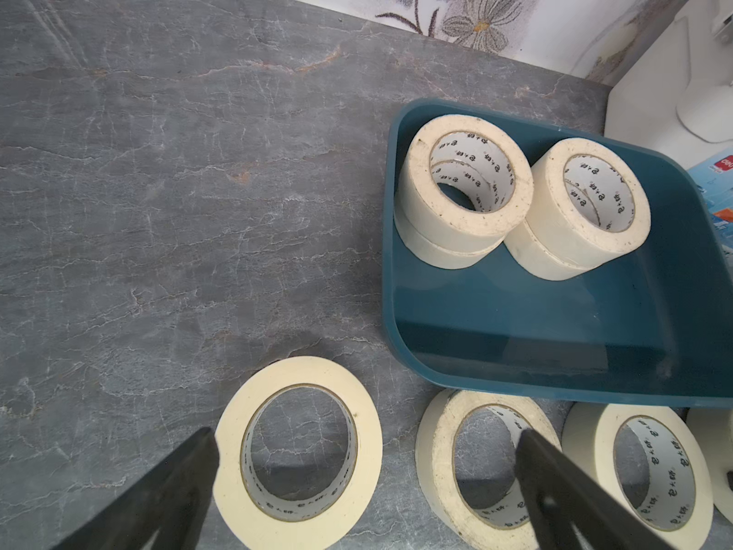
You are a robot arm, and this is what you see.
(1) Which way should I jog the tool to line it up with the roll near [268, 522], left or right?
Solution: Left
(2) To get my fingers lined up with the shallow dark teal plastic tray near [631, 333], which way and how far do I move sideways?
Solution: Right by 292 mm
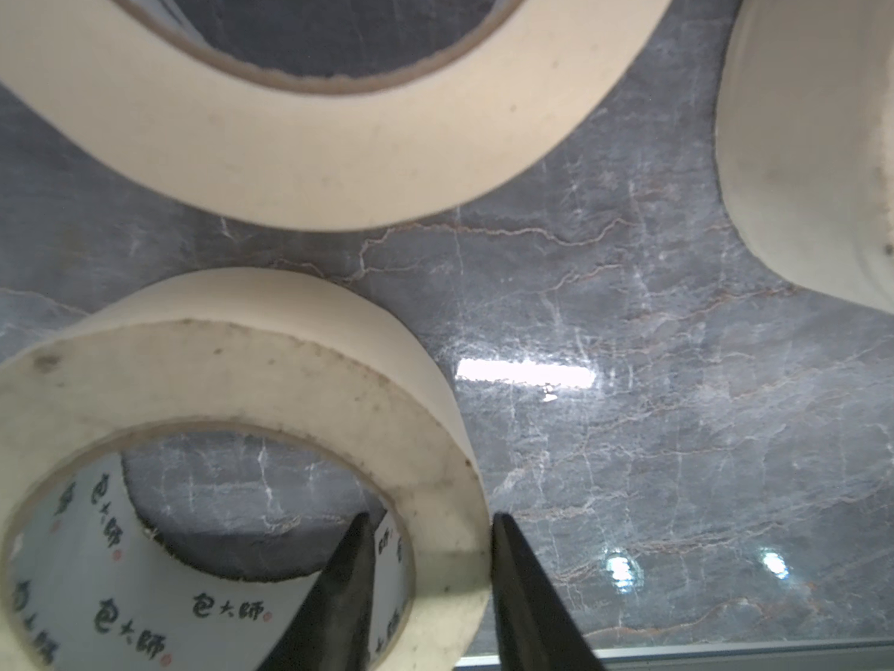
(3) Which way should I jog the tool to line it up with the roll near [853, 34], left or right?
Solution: Right
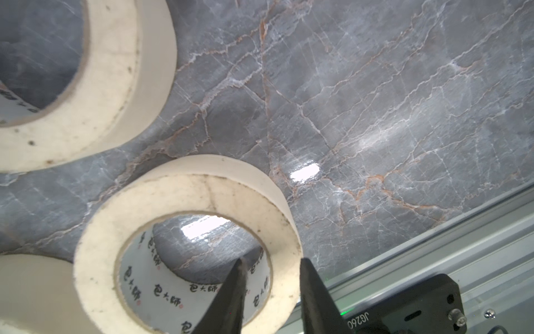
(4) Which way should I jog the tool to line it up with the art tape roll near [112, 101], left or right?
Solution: Left
